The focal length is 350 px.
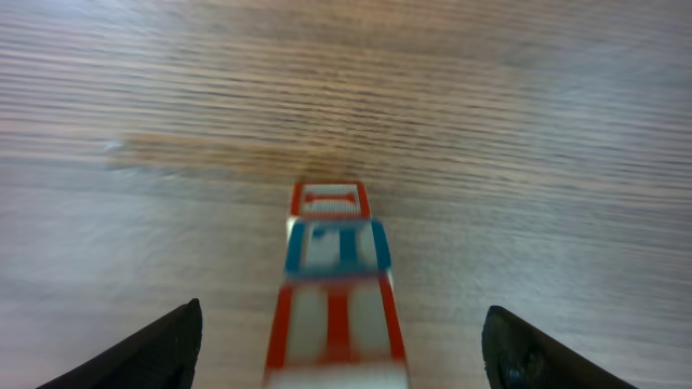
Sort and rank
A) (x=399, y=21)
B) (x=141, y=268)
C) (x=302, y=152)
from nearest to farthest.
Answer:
(x=399, y=21) < (x=302, y=152) < (x=141, y=268)

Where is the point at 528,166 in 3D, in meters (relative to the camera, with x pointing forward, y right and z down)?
(0.148, 0.079, -0.011)

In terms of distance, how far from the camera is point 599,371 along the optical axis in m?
0.060

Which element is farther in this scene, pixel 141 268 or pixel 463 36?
pixel 141 268

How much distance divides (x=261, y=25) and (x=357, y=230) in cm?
7.8

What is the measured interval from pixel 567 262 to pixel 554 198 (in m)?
0.040

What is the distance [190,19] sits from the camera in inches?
4.69

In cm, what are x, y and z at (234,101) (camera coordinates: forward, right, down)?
(13.2, -4.1, -3.5)

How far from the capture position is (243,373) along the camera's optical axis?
204 millimetres

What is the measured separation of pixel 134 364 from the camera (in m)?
0.065

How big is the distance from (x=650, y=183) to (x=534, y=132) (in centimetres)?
6.4

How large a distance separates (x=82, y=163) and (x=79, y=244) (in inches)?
1.68

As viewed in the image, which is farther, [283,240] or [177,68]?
[283,240]

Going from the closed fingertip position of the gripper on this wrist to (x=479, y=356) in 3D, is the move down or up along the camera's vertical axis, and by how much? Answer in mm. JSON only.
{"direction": "down", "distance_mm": 60}

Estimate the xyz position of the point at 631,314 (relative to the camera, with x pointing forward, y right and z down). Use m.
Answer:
(0.192, 0.160, 0.067)

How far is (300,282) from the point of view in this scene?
0.094 metres

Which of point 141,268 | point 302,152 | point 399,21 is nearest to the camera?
point 399,21

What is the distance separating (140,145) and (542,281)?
0.649 ft

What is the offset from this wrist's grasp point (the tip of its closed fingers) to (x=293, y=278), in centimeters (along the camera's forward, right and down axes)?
(0.0, -1.3, -1.2)

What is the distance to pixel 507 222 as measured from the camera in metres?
0.161

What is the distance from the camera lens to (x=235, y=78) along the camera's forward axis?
0.128m

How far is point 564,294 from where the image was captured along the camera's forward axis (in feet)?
0.603

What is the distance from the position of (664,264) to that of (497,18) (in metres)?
0.155

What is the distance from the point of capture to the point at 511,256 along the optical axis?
0.559ft

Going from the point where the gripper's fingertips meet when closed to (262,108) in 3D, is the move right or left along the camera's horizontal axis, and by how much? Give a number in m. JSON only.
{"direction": "left", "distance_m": 0.030}

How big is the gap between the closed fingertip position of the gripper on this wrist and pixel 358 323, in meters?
0.013

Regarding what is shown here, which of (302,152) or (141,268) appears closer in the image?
(302,152)
